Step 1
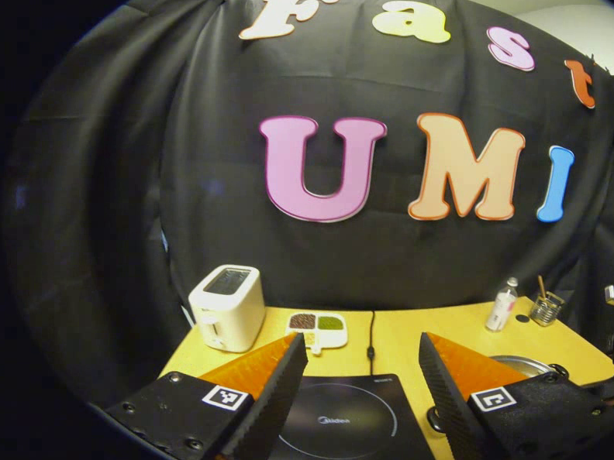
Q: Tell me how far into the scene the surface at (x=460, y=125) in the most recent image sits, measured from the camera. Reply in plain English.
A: It's about 450mm away.
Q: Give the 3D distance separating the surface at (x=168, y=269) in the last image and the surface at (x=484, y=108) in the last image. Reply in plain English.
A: ~1076mm
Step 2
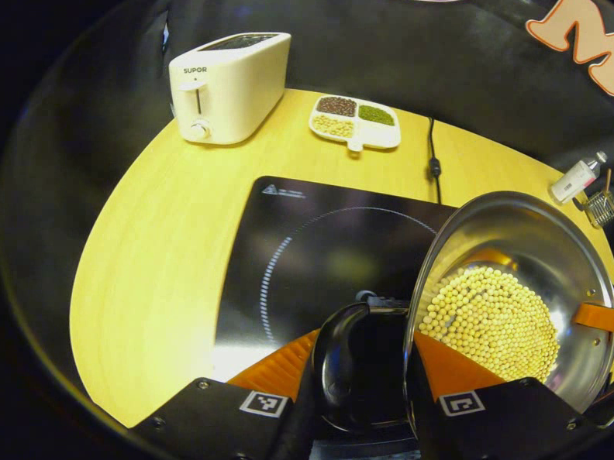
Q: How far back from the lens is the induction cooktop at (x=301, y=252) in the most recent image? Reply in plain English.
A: Around 223mm.
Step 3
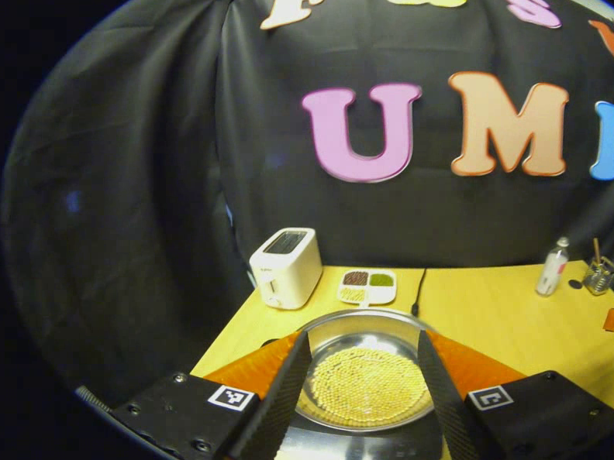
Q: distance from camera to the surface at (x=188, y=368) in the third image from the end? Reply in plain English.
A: Roughly 418mm from the viewpoint.
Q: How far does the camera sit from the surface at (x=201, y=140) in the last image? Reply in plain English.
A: It's 717mm away.
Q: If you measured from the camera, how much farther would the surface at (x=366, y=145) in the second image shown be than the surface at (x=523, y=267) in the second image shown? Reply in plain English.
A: It's 173mm deeper.
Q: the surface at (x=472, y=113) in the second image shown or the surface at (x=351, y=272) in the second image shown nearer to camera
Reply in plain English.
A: The surface at (x=351, y=272) in the second image shown sits closer.
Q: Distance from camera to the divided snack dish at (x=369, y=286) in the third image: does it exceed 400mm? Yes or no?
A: Yes
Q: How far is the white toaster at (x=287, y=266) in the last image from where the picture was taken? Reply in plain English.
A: Roughly 570mm from the viewpoint.
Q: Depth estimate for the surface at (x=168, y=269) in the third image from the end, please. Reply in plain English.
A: Its depth is about 728mm.
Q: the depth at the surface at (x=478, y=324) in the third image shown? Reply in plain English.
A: 430mm or so.
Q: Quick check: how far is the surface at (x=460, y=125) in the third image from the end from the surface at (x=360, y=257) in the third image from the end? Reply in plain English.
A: Straight line: 460mm.
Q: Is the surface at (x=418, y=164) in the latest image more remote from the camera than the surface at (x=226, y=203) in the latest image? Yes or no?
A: No
